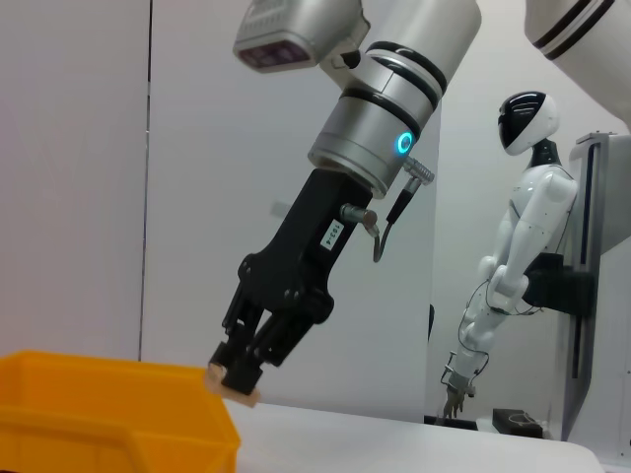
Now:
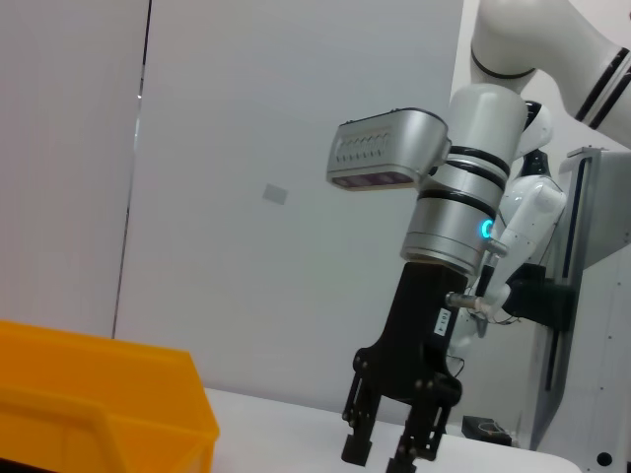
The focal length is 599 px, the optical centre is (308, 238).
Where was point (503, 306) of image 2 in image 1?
[523, 297]
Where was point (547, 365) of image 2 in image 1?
[572, 352]
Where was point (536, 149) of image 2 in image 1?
[544, 138]
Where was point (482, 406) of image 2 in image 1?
[513, 398]
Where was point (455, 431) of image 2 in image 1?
[486, 425]
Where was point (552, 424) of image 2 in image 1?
[582, 411]
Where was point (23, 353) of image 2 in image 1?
[55, 380]
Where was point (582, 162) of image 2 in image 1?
[591, 148]
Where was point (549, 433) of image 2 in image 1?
[579, 420]
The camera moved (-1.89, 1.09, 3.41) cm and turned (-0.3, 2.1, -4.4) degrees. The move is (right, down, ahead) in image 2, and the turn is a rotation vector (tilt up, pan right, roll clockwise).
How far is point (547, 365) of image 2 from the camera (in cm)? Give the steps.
Same point in image 1: (572, 352)
Lens distortion: small
Without the rotation = (572, 352) rotated by (0.3, -2.1, 4.4) degrees = (537, 366)
Shift in x = 537 - 547 = -10 px
Pixels from centre = 537 - 308 = 229 px
Depth = (focal length * move right - pixels from centre * move ahead) / shift = (599 * (-1.89) - 229 * 3.41) / (-10) = (-1132.11 - 780.89) / (-10) = -1913 / (-10) = 191.3 cm
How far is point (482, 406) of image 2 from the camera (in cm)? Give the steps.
Same point in image 1: (513, 398)
Lens distortion: small
Without the rotation = (513, 398) rotated by (0.3, -2.1, 4.4) degrees = (476, 407)
Shift in x = 476 - 482 = -6 px, too small to triangulate
Estimated depth ~ 233.3 cm
